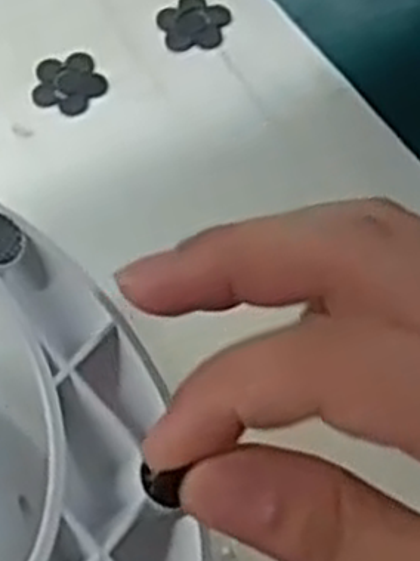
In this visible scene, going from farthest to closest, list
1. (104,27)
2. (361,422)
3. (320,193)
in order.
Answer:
(104,27)
(320,193)
(361,422)

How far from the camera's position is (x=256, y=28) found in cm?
40.2

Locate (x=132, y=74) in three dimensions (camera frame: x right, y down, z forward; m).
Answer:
(-0.028, -0.073, 0.394)

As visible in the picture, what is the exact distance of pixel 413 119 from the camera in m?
0.384

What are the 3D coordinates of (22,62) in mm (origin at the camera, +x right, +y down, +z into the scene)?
(-68, -79, 397)

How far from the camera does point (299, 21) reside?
1.333 ft

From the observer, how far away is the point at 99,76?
15.53 inches

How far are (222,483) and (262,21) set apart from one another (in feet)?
0.793

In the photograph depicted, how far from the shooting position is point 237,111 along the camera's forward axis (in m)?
0.383

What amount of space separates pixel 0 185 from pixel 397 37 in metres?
0.153

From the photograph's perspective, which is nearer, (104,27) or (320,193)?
(320,193)

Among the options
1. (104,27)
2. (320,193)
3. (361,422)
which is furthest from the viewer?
(104,27)

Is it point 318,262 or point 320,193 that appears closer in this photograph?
point 318,262

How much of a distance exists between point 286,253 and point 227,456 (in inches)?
1.49

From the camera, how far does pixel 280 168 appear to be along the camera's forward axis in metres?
0.370

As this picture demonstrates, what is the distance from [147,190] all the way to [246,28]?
0.256 feet

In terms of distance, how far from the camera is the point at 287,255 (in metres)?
0.205

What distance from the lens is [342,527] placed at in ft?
0.653

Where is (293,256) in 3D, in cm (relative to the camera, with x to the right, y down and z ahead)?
(1.5, -0.4, 20.5)

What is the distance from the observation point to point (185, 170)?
0.372 metres

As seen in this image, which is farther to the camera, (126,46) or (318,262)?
(126,46)

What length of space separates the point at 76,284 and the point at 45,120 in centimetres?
18.0

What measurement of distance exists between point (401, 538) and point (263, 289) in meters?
0.049
